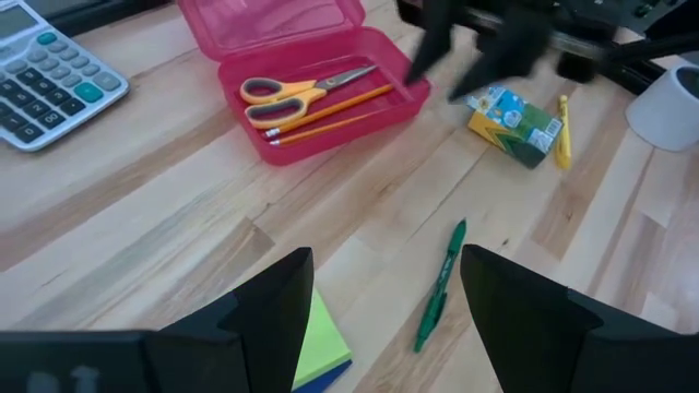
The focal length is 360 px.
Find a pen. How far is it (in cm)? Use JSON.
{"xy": [438, 299], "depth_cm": 32.4}
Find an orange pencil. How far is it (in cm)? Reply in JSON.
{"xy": [387, 87], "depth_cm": 45.2}
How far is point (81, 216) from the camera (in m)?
0.313
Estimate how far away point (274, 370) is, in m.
0.072
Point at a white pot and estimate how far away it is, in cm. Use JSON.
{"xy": [663, 109], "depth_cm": 46.9}
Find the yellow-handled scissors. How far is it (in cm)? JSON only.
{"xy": [287, 97], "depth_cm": 41.1}
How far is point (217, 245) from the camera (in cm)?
32.0
